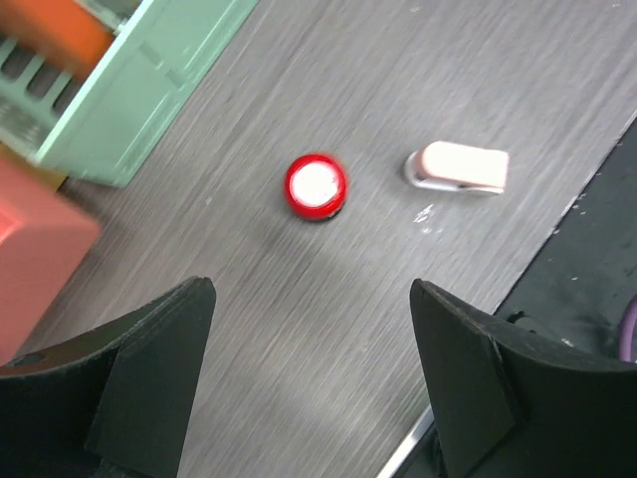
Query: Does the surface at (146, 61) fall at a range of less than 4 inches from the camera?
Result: No
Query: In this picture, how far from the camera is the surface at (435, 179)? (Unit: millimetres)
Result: Maybe 250 millimetres.
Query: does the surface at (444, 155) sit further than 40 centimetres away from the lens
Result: No
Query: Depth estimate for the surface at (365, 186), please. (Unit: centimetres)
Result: Somewhere near 28.2 centimetres.
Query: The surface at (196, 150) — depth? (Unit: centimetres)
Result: It's 28.4 centimetres away.
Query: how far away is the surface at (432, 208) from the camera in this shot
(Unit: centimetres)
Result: It's roughly 28.2 centimetres from the lens.
